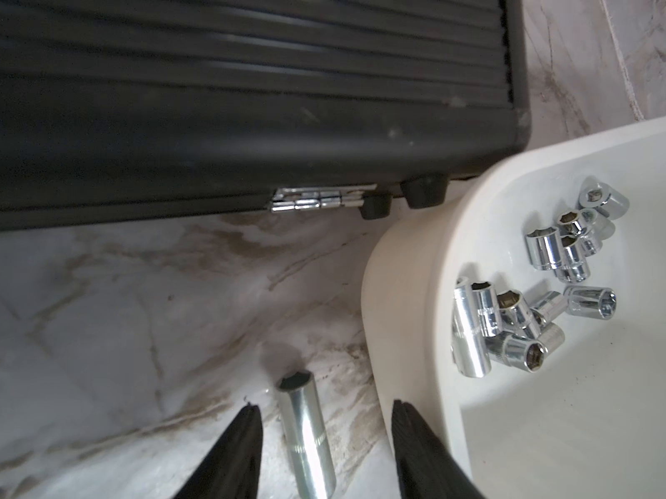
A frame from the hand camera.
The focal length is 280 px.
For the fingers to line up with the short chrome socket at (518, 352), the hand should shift 3.9 inches to the right.
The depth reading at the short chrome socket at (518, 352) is 5.8 inches.
